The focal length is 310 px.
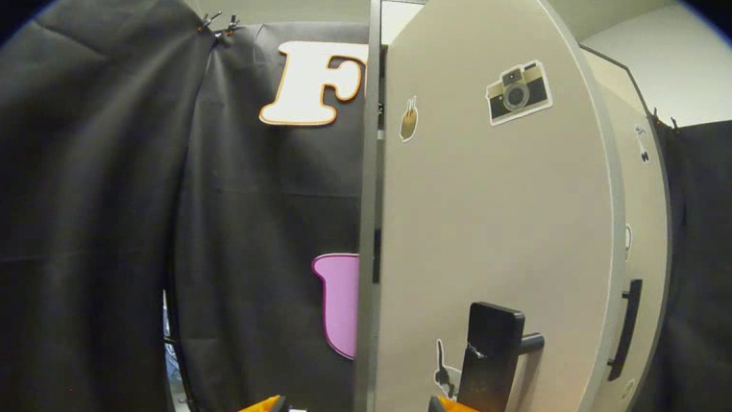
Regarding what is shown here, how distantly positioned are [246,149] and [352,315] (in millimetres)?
504

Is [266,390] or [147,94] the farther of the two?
[266,390]

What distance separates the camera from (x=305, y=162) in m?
0.68

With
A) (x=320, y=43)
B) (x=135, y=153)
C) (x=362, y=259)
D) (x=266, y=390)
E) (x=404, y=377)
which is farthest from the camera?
(x=320, y=43)

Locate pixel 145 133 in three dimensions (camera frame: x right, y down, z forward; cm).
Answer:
(-42.6, -19.2, 48.2)

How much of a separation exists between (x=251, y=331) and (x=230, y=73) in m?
0.76

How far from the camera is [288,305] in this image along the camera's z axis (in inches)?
25.14

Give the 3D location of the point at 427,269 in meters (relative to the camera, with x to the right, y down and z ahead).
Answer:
(0.049, 0.056, 0.236)

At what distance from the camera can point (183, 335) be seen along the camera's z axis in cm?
53.7

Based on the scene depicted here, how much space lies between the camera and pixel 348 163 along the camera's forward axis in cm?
68.7

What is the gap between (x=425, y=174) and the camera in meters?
0.26

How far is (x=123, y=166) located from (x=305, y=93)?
0.44m

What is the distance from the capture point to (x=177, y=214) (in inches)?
23.03

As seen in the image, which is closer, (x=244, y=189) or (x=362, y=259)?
(x=362, y=259)

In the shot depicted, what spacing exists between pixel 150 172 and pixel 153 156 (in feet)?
0.13

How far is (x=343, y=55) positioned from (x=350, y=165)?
1.162 feet

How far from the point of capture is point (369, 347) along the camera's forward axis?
300 mm

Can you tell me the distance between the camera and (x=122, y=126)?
0.42m

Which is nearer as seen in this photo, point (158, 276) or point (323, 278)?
point (158, 276)

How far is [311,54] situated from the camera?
71.4 centimetres

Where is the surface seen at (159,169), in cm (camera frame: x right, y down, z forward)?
(-41.6, -10.9, 52.8)

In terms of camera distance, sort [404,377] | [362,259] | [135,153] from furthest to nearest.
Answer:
[135,153], [362,259], [404,377]

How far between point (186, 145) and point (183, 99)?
0.13 m
